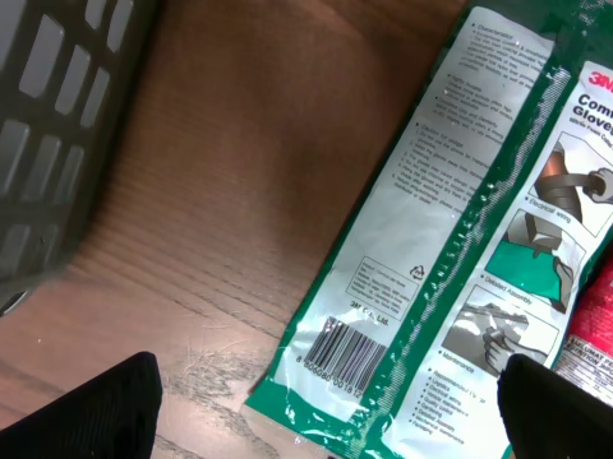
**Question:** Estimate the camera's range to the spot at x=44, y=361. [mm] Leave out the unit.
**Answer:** 234

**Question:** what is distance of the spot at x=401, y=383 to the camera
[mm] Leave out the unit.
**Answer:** 219

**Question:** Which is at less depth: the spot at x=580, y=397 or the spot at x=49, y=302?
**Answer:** spot at x=580, y=397

